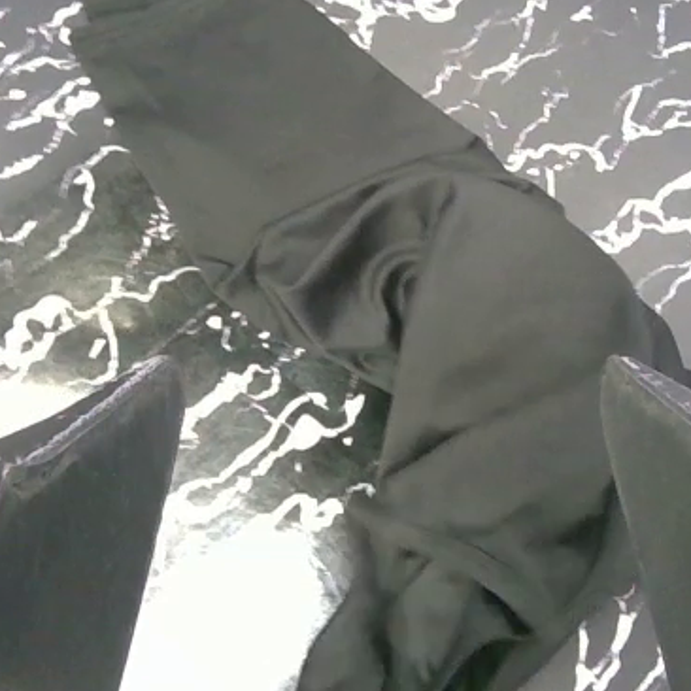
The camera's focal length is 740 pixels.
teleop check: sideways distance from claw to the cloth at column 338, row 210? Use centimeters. left: 3.2 cm
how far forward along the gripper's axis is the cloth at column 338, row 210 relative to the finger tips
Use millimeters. 232 mm
